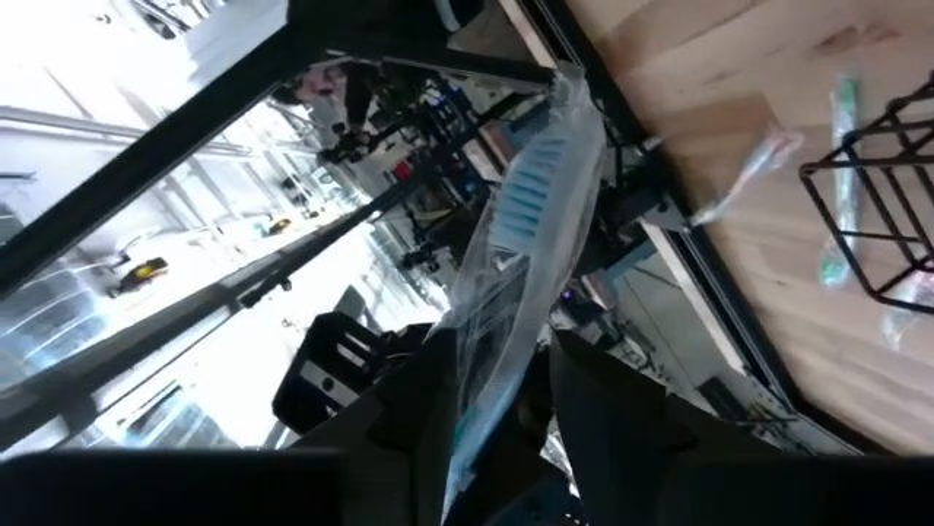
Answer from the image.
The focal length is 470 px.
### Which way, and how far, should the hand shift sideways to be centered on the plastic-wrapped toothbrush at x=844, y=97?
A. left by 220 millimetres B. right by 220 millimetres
B. right by 220 millimetres

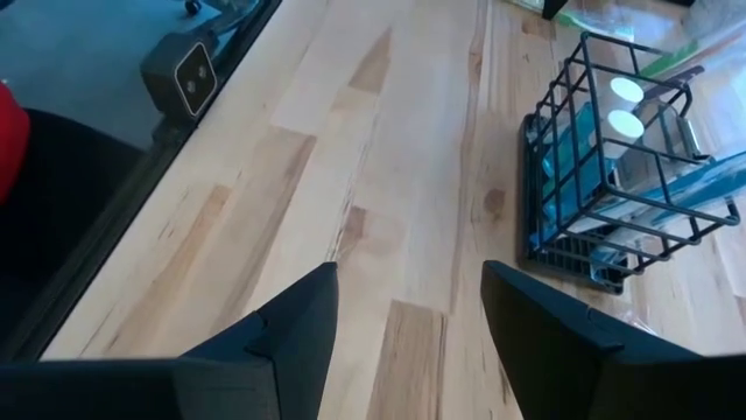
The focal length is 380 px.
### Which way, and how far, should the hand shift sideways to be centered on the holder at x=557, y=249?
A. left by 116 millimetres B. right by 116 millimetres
B. right by 116 millimetres

